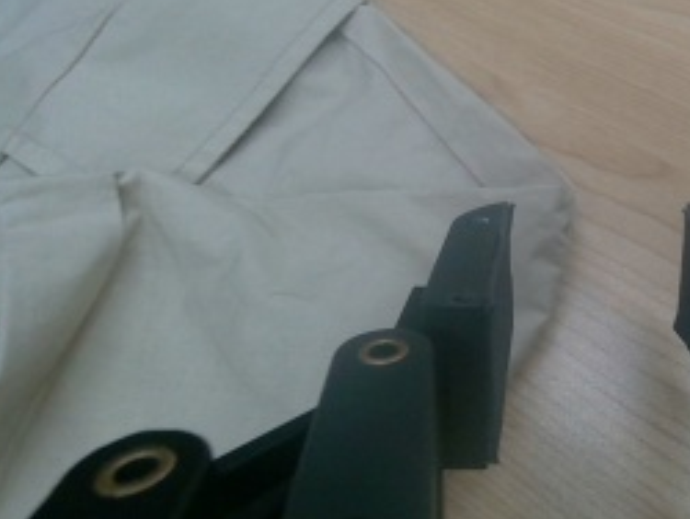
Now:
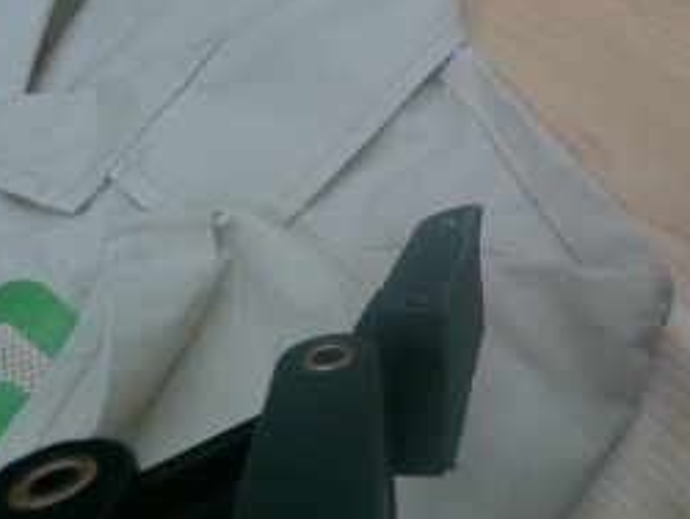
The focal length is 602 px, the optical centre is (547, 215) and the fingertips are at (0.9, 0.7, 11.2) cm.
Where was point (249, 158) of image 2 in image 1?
[152, 122]
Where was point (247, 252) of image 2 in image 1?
[154, 209]
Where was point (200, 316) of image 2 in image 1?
[108, 274]
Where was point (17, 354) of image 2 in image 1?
out of view
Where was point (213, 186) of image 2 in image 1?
[116, 151]
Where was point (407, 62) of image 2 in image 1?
[307, 20]
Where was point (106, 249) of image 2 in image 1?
[2, 217]
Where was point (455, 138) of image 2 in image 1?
[360, 88]
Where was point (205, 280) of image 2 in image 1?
[111, 238]
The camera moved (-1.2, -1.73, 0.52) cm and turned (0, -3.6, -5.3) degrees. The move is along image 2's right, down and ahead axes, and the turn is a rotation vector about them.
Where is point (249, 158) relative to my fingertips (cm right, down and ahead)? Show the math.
In image 1: (152, 122)
Lens distortion: small
With the camera's turn undone = (152, 122) rotated by (0, 3.6, 5.3) degrees = (214, 92)
Parallax in y = 92 - 158 = -66 px
Pixels from centre = 92 - 215 = -123 px
Depth = (focal length * move down - pixels from centre * move ahead) / parallax = (602 * (-1.73) - (-123) * 0.52) / (-66) = (-1041.46 - (-63.96)) / (-66) = -977.5 / (-66) = 14.8 cm
Right of the camera = (x - centre x) * depth / focal length = (249 - 547) * 14.8 / 602 = -7.3 cm
Down from the camera = (y - centre y) * depth / focal length = (158 - 215) * 14.8 / 602 = -1.4 cm
Offset = (right, down, depth) - fingertips = (-7.3, -1.4, 14.8) - (0.9, 0.7, 11.2) = (-8.2, -2.1, 3.6) cm
Would closing now pinch that exact spot? no
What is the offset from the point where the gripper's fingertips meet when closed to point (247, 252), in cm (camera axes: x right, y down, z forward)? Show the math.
In image 1: (154, 209)
Lens distortion: small
With the camera's turn undone = (154, 209) rotated by (0, 3.6, 5.3) degrees = (208, 176)
Parallax in y = 176 - 252 = -76 px
Pixels from centre = 176 - 215 = -39 px
Depth = (focal length * move down - pixels from centre * move ahead) / parallax = (602 * (-1.73) - (-39) * 0.52) / (-76) = (-1041.46 - (-20.28)) / (-76) = -1021.18 / (-76) = 13.4 cm
Right of the camera = (x - centre x) * depth / focal length = (247 - 547) * 13.4 / 602 = -6.7 cm
Down from the camera = (y - centre y) * depth / focal length = (252 - 215) * 13.4 / 602 = 0.8 cm
Offset = (right, down, depth) - fingertips = (-6.7, 0.8, 13.4) - (0.9, 0.7, 11.2) = (-7.6, 0.1, 2.2) cm
Would closing now pinch that exact spot? no
